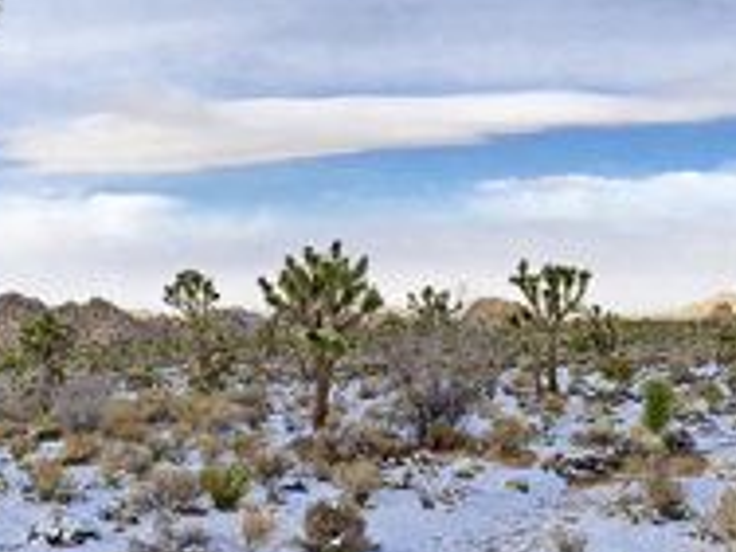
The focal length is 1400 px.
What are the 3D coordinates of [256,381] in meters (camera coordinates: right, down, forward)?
(-3.21, 2.97, 40.29)

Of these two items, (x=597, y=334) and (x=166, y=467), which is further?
(x=597, y=334)

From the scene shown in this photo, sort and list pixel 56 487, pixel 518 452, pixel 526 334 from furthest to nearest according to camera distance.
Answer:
pixel 526 334 > pixel 518 452 > pixel 56 487

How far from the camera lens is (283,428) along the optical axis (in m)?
31.7

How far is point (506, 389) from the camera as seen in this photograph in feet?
132

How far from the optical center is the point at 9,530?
19.3m

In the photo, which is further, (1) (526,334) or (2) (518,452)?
(1) (526,334)

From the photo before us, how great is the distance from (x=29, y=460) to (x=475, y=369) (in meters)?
11.9

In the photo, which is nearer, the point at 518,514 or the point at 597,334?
the point at 518,514

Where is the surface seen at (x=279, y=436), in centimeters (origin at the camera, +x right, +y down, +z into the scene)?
(-194, 337, 3036)

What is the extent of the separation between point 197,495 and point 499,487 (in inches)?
214

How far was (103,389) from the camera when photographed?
105 feet

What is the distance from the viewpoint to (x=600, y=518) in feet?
67.4

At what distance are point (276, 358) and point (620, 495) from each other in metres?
31.5

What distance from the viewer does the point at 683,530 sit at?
19389 mm

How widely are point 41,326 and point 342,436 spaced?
39.7 ft

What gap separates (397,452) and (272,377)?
55.9ft

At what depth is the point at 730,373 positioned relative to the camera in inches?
1728

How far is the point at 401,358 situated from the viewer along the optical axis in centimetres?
3574

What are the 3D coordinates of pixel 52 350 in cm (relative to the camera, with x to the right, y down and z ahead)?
(-818, 200, 3644)

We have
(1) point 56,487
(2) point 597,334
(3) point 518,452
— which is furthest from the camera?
(2) point 597,334

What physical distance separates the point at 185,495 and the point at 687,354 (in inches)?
1373

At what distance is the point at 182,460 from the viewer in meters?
24.9
